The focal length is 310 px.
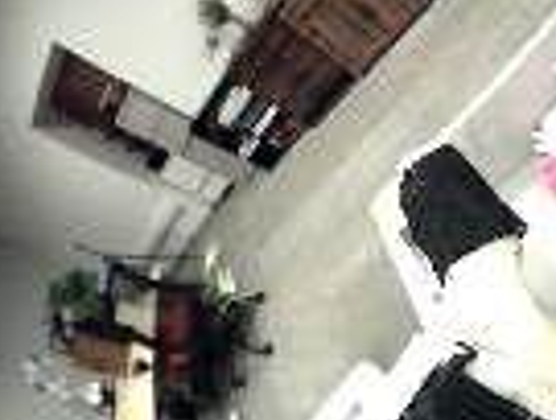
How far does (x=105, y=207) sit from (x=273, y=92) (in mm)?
2346

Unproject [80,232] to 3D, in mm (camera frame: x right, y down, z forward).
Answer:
(-2412, 353, 3629)

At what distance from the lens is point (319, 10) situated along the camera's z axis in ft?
5.936

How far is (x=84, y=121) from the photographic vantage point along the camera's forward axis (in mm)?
3014

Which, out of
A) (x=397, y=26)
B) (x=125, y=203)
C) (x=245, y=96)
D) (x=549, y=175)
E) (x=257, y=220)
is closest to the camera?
(x=549, y=175)

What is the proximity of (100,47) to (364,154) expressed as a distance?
2.145 m

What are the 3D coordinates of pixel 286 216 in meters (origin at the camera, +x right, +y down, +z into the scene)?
(0.060, 0.050, 2.427)

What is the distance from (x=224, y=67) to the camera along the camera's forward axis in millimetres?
2289

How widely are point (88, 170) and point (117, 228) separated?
83.3 cm

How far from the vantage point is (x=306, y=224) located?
7.102 ft

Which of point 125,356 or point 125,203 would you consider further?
point 125,203

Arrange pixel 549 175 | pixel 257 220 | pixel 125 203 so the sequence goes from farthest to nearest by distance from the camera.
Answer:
pixel 125 203, pixel 257 220, pixel 549 175

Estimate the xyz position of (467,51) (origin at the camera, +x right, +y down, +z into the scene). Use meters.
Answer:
(1.046, -0.882, 1.382)

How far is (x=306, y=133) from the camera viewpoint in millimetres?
2626

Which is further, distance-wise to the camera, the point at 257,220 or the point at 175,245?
the point at 175,245

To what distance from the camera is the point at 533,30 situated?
1024mm

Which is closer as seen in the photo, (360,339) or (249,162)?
(360,339)

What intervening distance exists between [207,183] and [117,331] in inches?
74.01

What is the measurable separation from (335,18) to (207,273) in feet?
8.675

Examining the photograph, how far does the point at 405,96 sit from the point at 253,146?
1.417 metres

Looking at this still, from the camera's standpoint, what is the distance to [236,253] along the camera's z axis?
2915mm

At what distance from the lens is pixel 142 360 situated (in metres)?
1.870

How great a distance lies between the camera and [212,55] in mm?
2208
